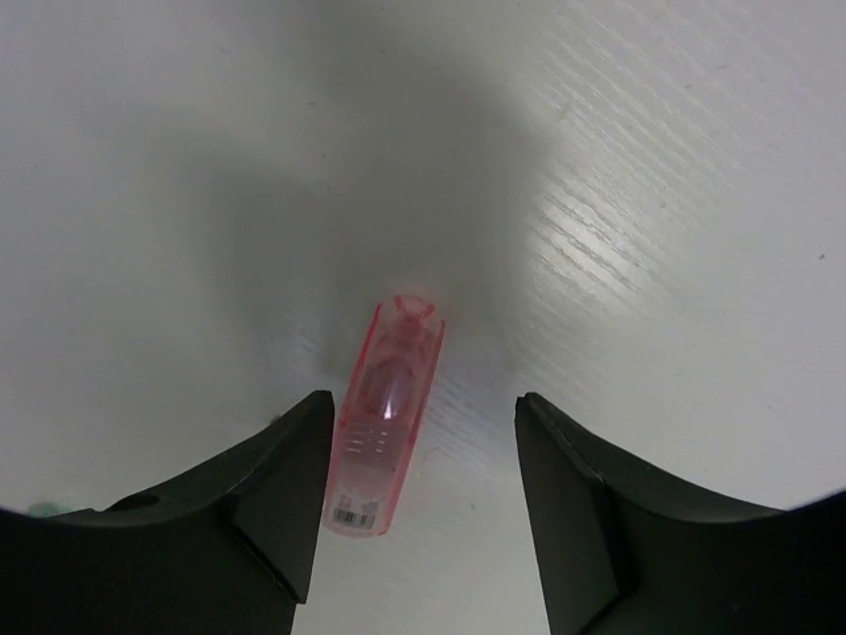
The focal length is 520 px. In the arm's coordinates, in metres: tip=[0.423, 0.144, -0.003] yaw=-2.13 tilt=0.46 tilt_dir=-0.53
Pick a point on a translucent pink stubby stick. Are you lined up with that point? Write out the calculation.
Translucent pink stubby stick: at (384, 423)
Where the gripper would land: (423, 394)
Gap right in the picture ≈ -0.011 m
Gap up in the picture ≈ -0.008 m
Picture right, in the arm's axes = (cos(yaw), sin(yaw)) = (cos(-2.13), sin(-2.13)) = (-0.531, -0.848)
Picture up, in the arm's axes = (-sin(yaw), cos(yaw)) = (0.848, -0.531)
Move = gap right · picture right + gap up · picture up = -0.011 · (-0.531, -0.848) + (-0.008) · (0.848, -0.531) = (-0.001, 0.014) m
Target = tip + move = (0.423, 0.144) + (-0.001, 0.014) = (0.422, 0.158) m
Length of the move = √((-0.001)² + 0.014²) = 0.014 m
Lined up (within 0.02 m)? 0.014 < 0.02, so yes
